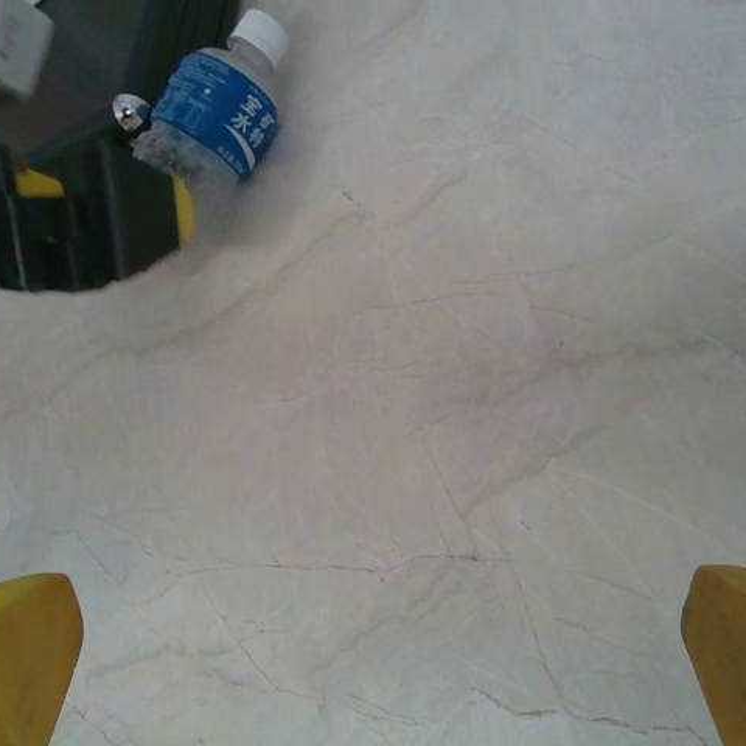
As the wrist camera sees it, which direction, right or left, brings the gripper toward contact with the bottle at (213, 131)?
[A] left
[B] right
A
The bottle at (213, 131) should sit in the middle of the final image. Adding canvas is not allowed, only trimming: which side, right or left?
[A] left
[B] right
B
